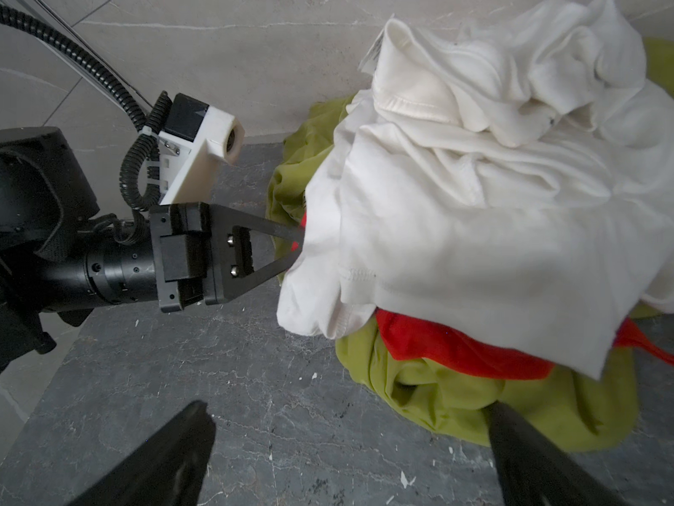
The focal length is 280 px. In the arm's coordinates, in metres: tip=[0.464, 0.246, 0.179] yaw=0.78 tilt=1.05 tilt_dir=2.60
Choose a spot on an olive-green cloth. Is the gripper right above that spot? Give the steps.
Olive-green cloth: at (582, 412)
Where the gripper would land: (421, 421)
Offset right in the picture ~ 0.095 m
Offset up in the picture ~ 0.003 m
Picture right, in the arm's axes = (cos(yaw), sin(yaw)) = (cos(0.78), sin(0.78)) = (0.711, 0.703)
Picture up, in the arm's axes = (-sin(yaw), cos(yaw)) = (-0.703, 0.711)
Move = offset right * picture right + offset up * picture up = 0.095 * (0.711, 0.703) + 0.003 * (-0.703, 0.711) = (0.065, 0.069) m
Target = tip + move = (0.464, 0.246) + (0.065, 0.069) = (0.529, 0.315) m
Distance to move = sqrt(0.065**2 + 0.069**2) = 0.095 m
Lined up (within 0.02 m)? 0.095 >= 0.02, so no
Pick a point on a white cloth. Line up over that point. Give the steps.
White cloth: at (506, 192)
Where the gripper would land: (421, 421)
Offset right in the picture ~ 0.073 m
Offset up in the picture ~ 0.088 m
Picture right, in the arm's axes = (cos(yaw), sin(yaw)) = (cos(0.78), sin(0.78)) = (0.711, 0.703)
Picture up, in the arm's axes = (-sin(yaw), cos(yaw)) = (-0.703, 0.711)
Move = offset right * picture right + offset up * picture up = 0.073 * (0.711, 0.703) + 0.088 * (-0.703, 0.711) = (-0.010, 0.114) m
Target = tip + move = (0.464, 0.246) + (-0.010, 0.114) = (0.454, 0.360) m
Distance to move = sqrt((-0.010)**2 + 0.114**2) = 0.114 m
Already lined up (within 0.02 m)? 0.114 >= 0.02, so no
